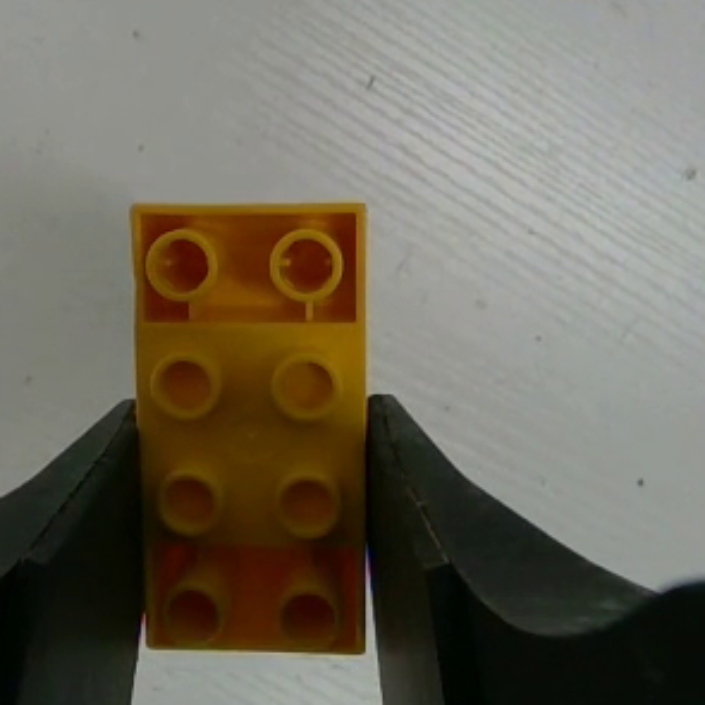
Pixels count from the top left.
Q: How wide does the yellow-orange lego near [249, 290] measure? Answer in a sentence.
A: The yellow-orange lego near [249, 290] has a width of 3.1 centimetres.
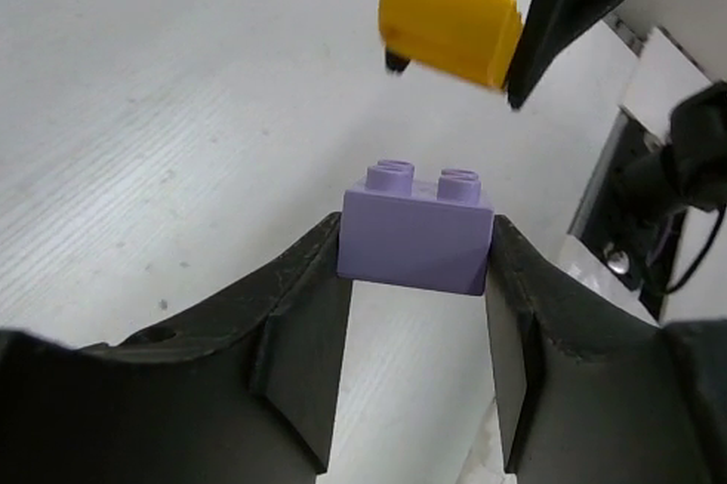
Q: How wide does the purple lego near [412, 234] measure? Answer in a sentence.
A: The purple lego near [412, 234] has a width of 3.1 centimetres.
